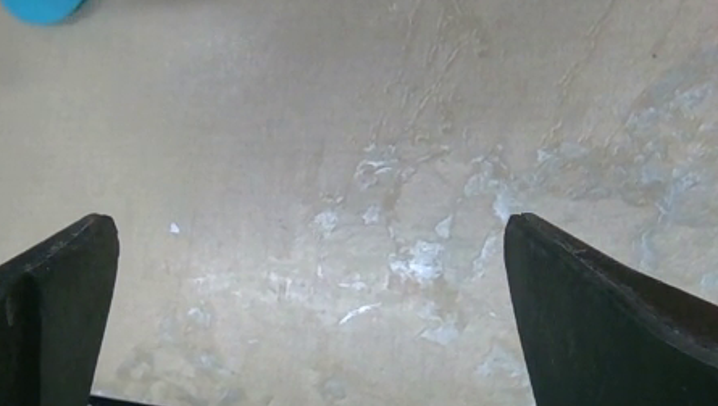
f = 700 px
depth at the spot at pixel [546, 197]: 28.3 centimeters
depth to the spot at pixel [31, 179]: 37.1 centimeters
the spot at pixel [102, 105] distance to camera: 34.6 centimeters
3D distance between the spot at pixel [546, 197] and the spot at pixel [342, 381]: 12.7 centimeters
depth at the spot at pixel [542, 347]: 13.1 centimeters
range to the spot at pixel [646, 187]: 27.0 centimeters
